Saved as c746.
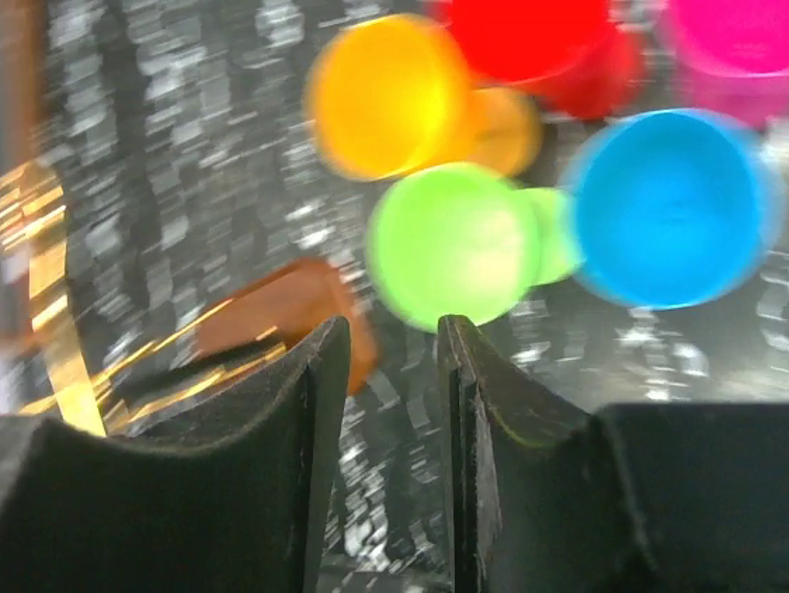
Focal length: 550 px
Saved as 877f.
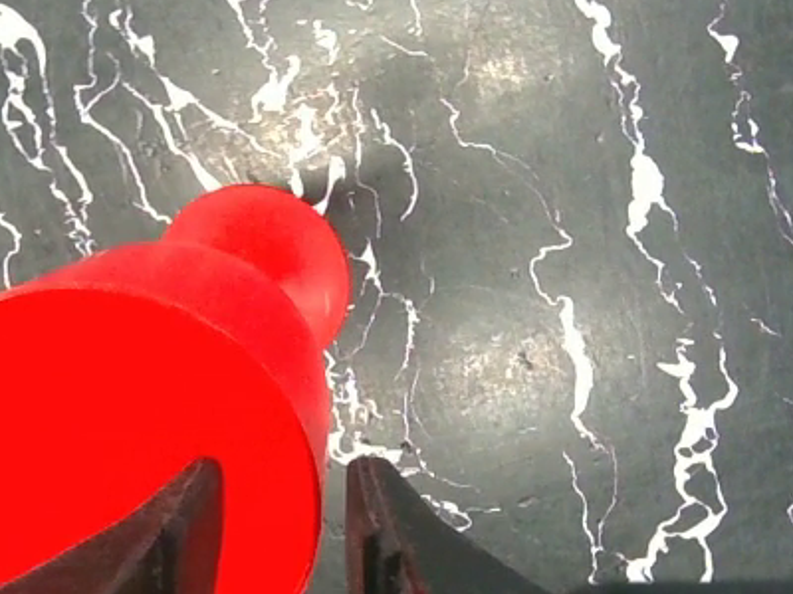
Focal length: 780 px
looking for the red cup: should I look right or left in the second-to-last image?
right
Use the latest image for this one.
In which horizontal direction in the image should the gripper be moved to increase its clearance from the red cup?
right
